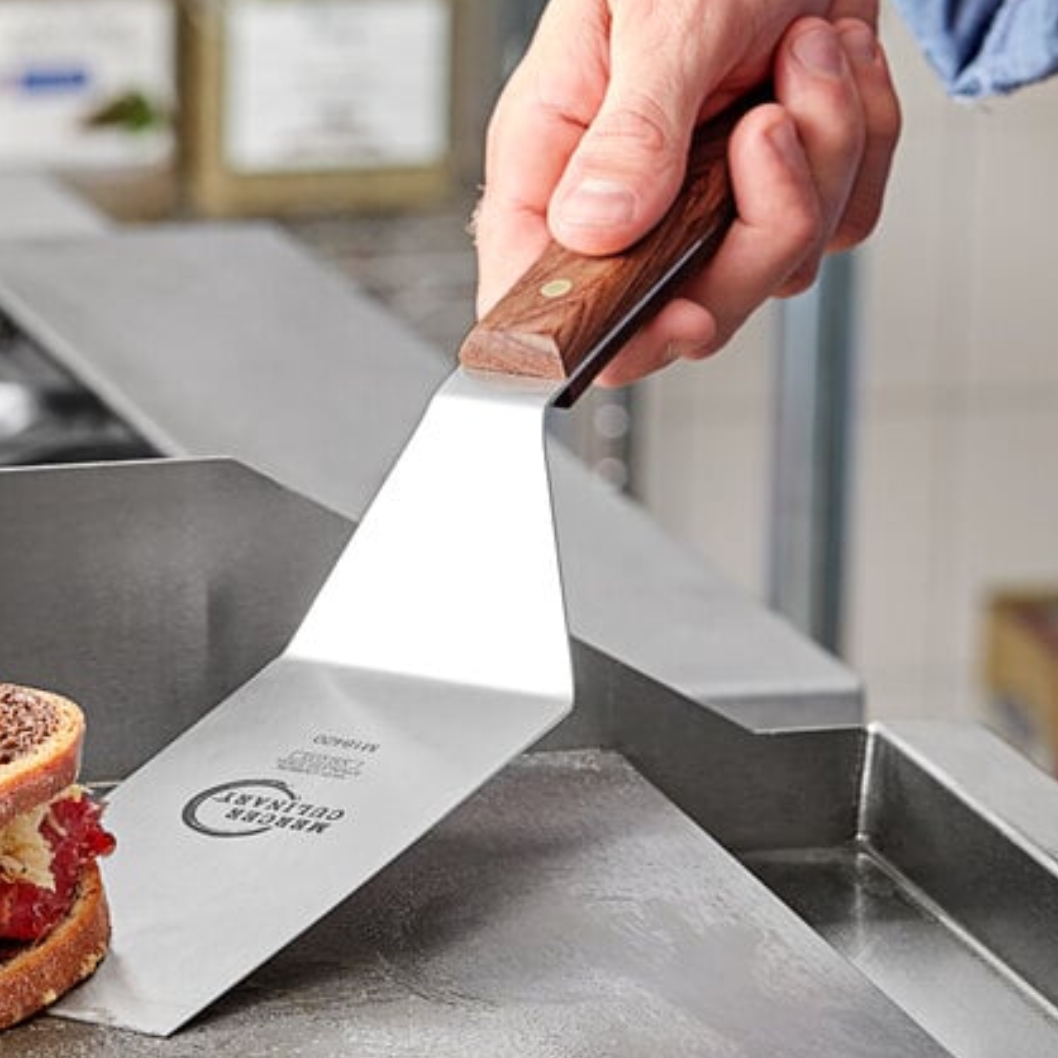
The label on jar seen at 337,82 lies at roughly 76.6 in from the camera.
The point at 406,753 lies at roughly 40.9 in from the camera.
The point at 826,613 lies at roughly 73.7 in from the camera.
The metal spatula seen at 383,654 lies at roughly 41.8 in from the camera.
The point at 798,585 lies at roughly 75.4 in from the camera.
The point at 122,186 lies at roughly 76.5 in from the camera.
